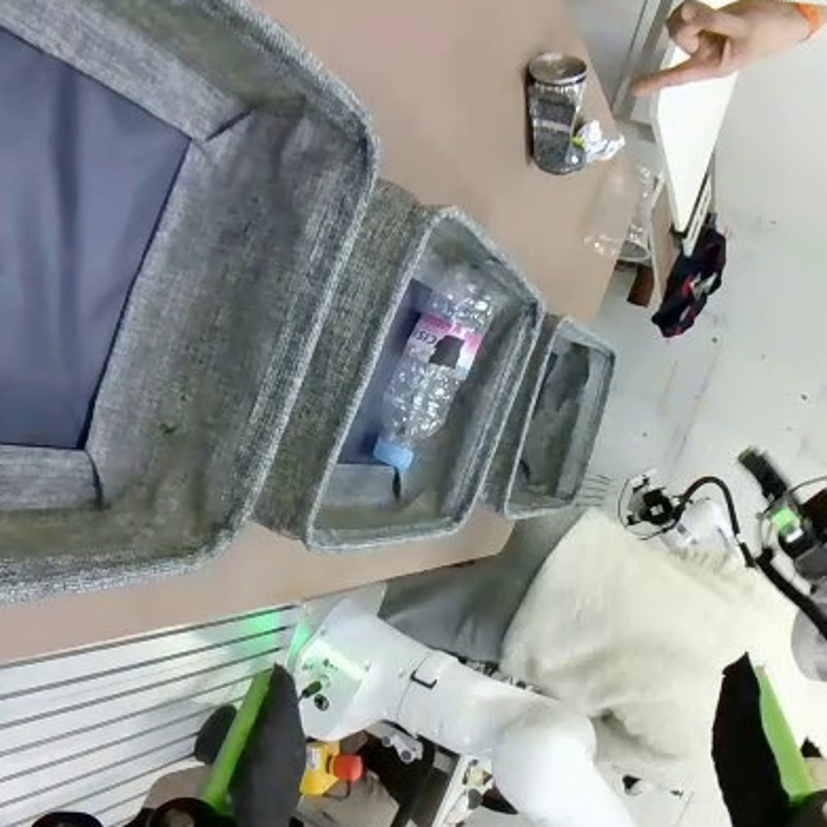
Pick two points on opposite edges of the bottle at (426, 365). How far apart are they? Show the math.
True size ≈ 5.1 cm
Opposite edges: (403, 353), (460, 382)
Size in the image = sqrt((460 - 403)^2 + (382 - 353)^2) = 64 px
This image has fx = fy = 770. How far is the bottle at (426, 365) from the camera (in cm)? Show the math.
Distance from the camera = focal length * true size / size in the image = 770 * 5.1 / 64 = 61.4 cm
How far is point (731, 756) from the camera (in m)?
0.128
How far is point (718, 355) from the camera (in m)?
3.576
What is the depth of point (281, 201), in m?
0.343
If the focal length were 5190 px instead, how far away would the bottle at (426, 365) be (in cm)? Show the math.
Distance from the camera = focal length * true size / size in the image = 5190 * 5.1 / 64 = 413.6 cm
